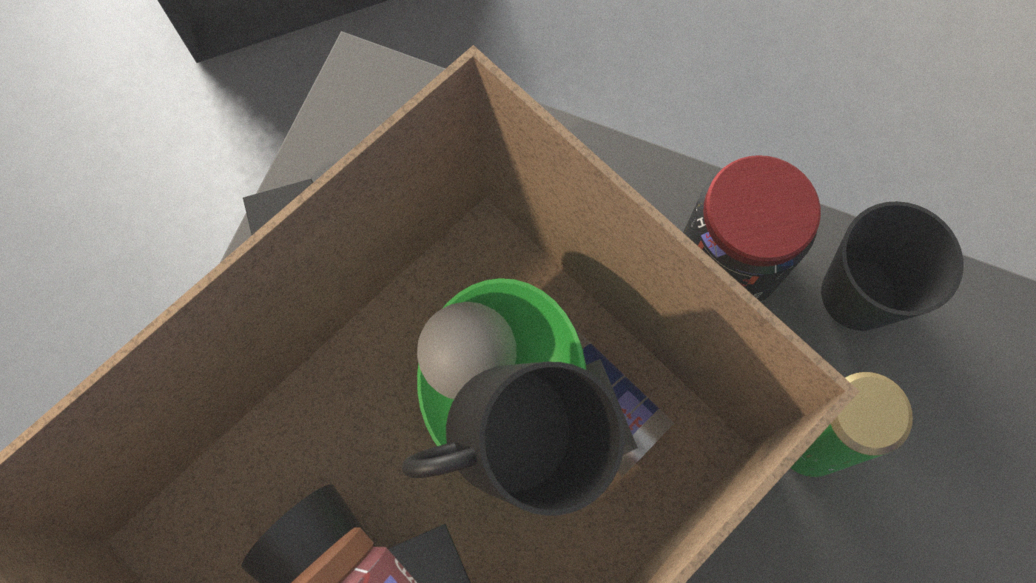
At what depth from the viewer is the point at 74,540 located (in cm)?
63.8

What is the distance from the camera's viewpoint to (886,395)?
1.946 ft

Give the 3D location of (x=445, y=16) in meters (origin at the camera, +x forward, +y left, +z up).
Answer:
(1.889, 0.146, 0.552)

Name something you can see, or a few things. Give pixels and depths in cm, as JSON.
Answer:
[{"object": "cup", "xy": [892, 267], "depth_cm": 74.3}, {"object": "mug", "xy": [531, 437], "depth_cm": 59.8}]

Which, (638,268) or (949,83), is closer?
(638,268)

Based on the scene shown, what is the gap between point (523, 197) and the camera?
0.70 m

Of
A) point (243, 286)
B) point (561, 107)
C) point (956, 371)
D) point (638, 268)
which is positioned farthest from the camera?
point (561, 107)

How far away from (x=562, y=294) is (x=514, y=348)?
0.12 meters

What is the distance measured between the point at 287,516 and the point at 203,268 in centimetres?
120.5

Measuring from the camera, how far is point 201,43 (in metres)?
1.85

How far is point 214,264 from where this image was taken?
1735 mm

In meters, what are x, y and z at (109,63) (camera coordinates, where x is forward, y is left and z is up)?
(1.859, 0.808, 0.451)

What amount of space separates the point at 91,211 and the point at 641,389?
54.76 inches

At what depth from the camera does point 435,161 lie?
2.107 ft

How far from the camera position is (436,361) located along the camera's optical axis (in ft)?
2.05

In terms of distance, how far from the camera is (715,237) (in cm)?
65.5

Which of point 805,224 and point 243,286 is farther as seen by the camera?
point 805,224

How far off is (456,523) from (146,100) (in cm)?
143.2
